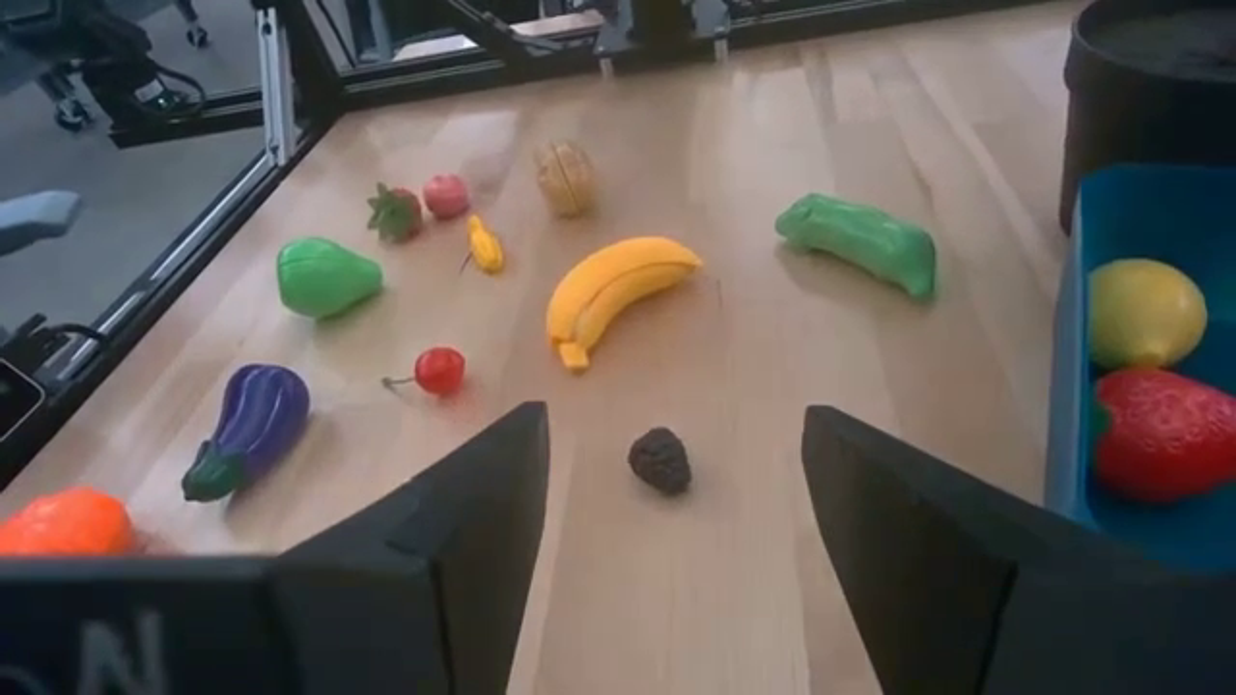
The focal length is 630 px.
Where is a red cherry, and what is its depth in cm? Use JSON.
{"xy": [439, 363], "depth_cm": 31.8}
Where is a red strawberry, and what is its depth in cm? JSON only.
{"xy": [1165, 452], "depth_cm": 20.0}
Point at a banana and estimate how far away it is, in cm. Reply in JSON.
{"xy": [642, 263], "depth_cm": 33.5}
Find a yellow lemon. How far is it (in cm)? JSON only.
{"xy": [1148, 302], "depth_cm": 23.4}
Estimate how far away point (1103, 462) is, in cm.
21.3
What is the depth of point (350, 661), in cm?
4.2
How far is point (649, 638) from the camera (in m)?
0.224
